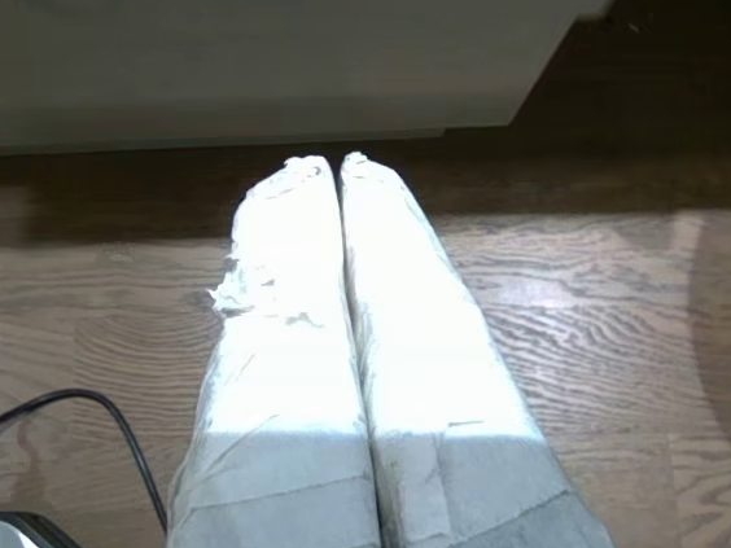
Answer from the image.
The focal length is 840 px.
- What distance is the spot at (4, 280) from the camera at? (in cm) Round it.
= 87
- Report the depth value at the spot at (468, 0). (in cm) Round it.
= 60
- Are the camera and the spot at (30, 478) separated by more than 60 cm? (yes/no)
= Yes.
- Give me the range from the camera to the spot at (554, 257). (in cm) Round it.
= 93
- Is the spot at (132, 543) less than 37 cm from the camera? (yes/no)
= No.
